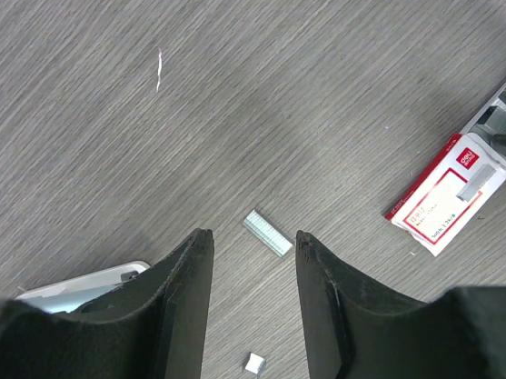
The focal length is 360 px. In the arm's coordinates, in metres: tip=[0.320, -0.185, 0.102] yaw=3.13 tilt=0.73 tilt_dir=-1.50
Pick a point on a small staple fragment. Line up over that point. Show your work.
Small staple fragment: pixel (253, 364)
Going straight down, the gripper lands at: (263, 202)
Error right in the image ≈ -0.008 m
Error up in the image ≈ -0.120 m
Image right, in the arm's axes = (cos(yaw), sin(yaw)) = (cos(3.13), sin(3.13)) = (-1.000, 0.012)
Image up, in the arm's axes = (-sin(yaw), cos(yaw)) = (-0.012, -1.000)
Move = error right × image right + error up × image up = -0.008 × (-1.000, 0.012) + (-0.120) × (-0.012, -1.000) = (0.009, 0.120) m
Goal = tip + move = (0.320, -0.185) + (0.009, 0.120) = (0.329, -0.065) m
Length of the move = √(0.009² + 0.120²) = 0.120 m
Already lined up (within 0.02 m)? 0.120 ≥ 0.02, so no
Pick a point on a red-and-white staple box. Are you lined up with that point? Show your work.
Red-and-white staple box: pixel (446, 196)
Going straight down, the gripper lands at: (263, 202)
Error right in the image ≈ 0.112 m
Error up in the image ≈ 0.006 m
Image right, in the arm's axes = (cos(yaw), sin(yaw)) = (cos(3.13), sin(3.13)) = (-1.000, 0.012)
Image up, in the arm's axes = (-sin(yaw), cos(yaw)) = (-0.012, -1.000)
Move = error right × image right + error up × image up = 0.112 × (-1.000, 0.012) + 0.006 × (-0.012, -1.000) = (-0.112, -0.005) m
Goal = tip + move = (0.320, -0.185) + (-0.112, -0.005) = (0.208, -0.190) m
Length of the move = √((-0.112)² + (-0.005)²) = 0.112 m
Lined up (within 0.02 m)? 0.112 ≥ 0.02, so no
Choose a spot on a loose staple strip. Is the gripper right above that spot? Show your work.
Loose staple strip: pixel (268, 233)
Going straight down, the gripper lands at: (263, 202)
Error right in the image ≈ 0.003 m
Error up in the image ≈ -0.021 m
Image right, in the arm's axes = (cos(yaw), sin(yaw)) = (cos(3.13), sin(3.13)) = (-1.000, 0.012)
Image up, in the arm's axes = (-sin(yaw), cos(yaw)) = (-0.012, -1.000)
Move = error right × image right + error up × image up = 0.003 × (-1.000, 0.012) + (-0.021) × (-0.012, -1.000) = (-0.003, 0.021) m
Goal = tip + move = (0.320, -0.185) + (-0.003, 0.021) = (0.317, -0.164) m
Length of the move = √((-0.003)² + 0.021²) = 0.021 m
Lined up (within 0.02 m)? 0.021 ≥ 0.02, so no
